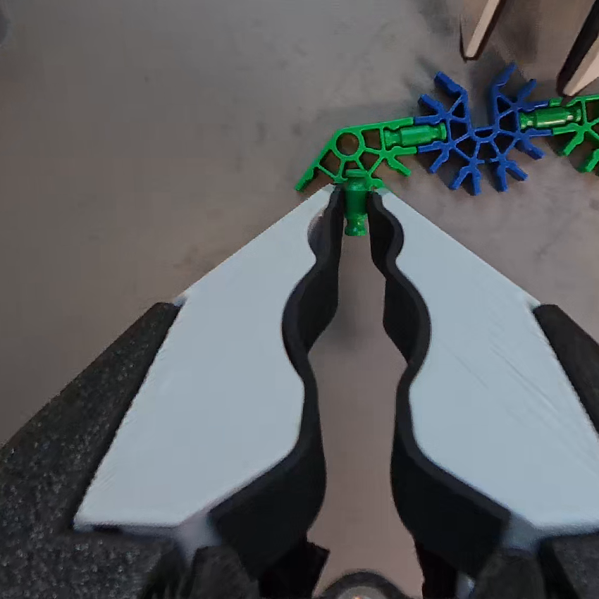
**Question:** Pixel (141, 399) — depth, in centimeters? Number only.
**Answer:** 8.3

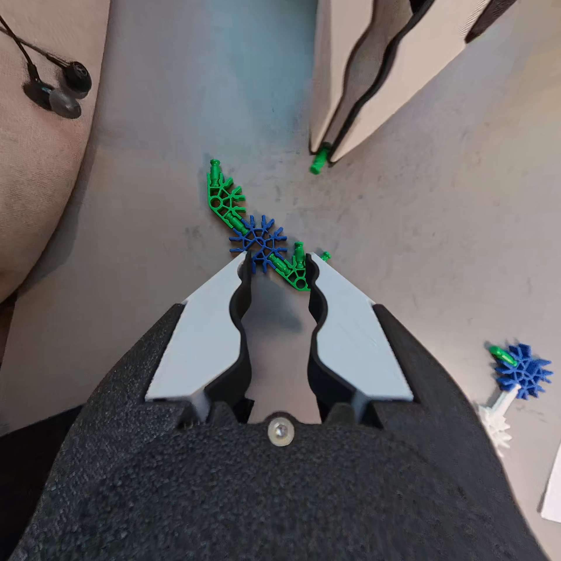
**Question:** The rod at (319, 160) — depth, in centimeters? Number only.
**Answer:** 13.1

